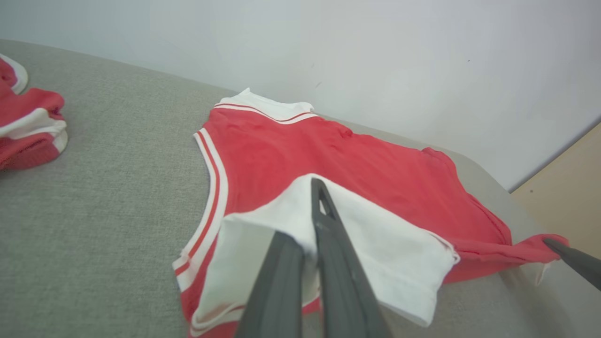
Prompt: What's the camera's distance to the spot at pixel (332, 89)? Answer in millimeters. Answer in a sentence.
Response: The camera is separated from the spot at pixel (332, 89) by 593 mm.

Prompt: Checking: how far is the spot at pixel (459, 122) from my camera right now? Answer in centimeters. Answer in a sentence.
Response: The estimated depth of the spot at pixel (459, 122) from the camera is 77 cm.

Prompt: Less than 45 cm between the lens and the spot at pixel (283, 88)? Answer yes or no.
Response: No

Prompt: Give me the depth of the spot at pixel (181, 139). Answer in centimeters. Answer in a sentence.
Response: The camera is separated from the spot at pixel (181, 139) by 23 cm.

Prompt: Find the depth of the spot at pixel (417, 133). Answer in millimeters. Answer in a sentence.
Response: Along the camera's viewing axis, the spot at pixel (417, 133) is 758 mm out.

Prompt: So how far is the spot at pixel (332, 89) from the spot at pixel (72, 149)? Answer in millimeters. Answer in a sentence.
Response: The spot at pixel (72, 149) lies at a distance from the spot at pixel (332, 89) of about 537 mm.

